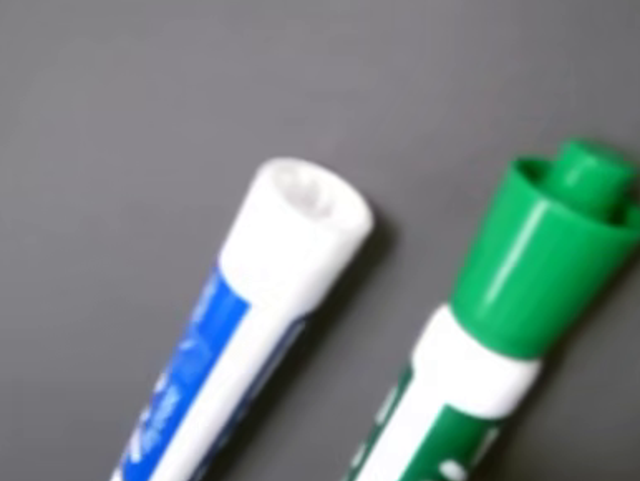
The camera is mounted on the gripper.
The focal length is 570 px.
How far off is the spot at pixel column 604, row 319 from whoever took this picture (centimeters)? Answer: Somewhere near 9 centimeters.
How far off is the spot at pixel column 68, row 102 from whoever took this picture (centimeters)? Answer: Somewhere near 12 centimeters.
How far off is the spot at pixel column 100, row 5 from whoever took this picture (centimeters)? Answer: Somewhere near 11 centimeters.
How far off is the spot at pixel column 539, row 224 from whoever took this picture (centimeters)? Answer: Somewhere near 7 centimeters.
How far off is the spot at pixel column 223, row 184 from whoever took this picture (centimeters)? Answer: Somewhere near 11 centimeters.
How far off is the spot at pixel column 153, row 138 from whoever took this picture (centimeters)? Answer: Somewhere near 12 centimeters.
